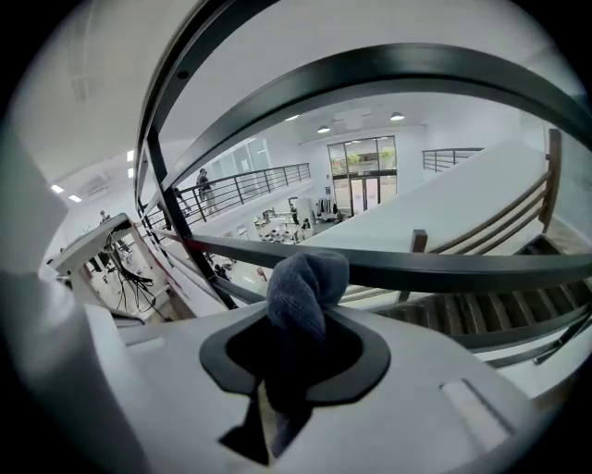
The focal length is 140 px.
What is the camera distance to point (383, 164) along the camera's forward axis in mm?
5930

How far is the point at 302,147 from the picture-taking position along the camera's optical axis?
23.070 feet

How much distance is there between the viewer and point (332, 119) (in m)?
4.995

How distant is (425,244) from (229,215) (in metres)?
3.820

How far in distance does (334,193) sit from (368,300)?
6.655 m

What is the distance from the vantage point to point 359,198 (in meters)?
7.291

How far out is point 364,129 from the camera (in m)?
5.251

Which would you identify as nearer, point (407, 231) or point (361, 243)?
point (407, 231)

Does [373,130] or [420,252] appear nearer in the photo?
[420,252]

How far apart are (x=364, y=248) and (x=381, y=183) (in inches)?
252.27

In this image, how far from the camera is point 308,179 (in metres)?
7.441

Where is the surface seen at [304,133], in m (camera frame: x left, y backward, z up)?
(-0.282, -6.109, 4.898)

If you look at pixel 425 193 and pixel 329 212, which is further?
pixel 329 212

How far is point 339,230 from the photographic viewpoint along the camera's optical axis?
1798mm

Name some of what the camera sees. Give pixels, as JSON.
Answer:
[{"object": "thinner bars", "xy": [444, 269]}]

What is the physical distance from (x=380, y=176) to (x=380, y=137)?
1951 millimetres

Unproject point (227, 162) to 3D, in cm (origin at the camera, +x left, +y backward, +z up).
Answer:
(351.2, -590.7, 336.4)

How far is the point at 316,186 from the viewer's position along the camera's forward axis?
785.4cm
